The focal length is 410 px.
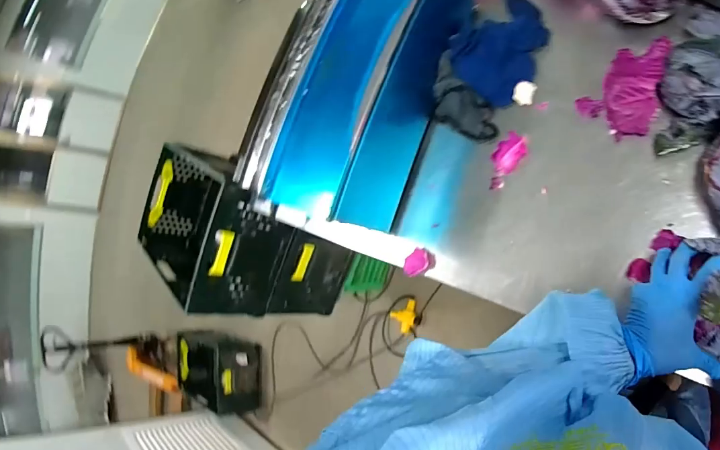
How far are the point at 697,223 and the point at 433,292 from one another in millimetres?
1115

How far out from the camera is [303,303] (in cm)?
133.7

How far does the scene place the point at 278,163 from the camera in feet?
2.344

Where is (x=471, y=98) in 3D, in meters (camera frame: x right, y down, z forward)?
(0.177, -0.218, 0.655)

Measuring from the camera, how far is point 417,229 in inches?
27.44

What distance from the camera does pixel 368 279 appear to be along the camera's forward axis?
1546mm

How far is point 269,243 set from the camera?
1.167 m

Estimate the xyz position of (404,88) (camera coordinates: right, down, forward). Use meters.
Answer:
(0.067, -0.238, 0.688)

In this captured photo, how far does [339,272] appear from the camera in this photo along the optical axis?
1.387 metres

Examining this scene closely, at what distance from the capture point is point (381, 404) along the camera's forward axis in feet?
0.871

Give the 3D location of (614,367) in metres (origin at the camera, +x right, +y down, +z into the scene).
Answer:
(0.230, 0.128, 0.309)

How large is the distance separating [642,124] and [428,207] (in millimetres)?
373

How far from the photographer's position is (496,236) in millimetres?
603

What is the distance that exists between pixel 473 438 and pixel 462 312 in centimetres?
152.1

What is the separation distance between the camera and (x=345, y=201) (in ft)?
2.329
